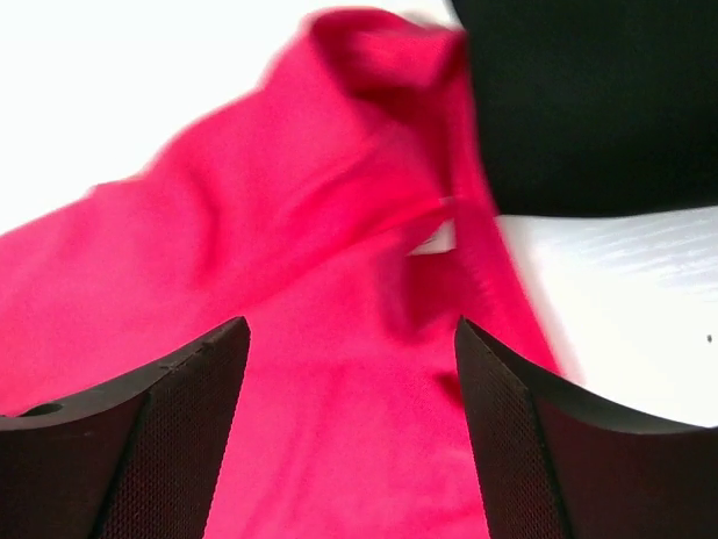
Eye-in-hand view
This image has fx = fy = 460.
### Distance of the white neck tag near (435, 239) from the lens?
220 millimetres

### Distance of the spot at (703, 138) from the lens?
158 millimetres

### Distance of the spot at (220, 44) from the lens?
247 millimetres

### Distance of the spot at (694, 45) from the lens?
152 millimetres

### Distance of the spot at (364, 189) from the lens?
212 millimetres

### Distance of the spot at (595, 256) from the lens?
198 millimetres

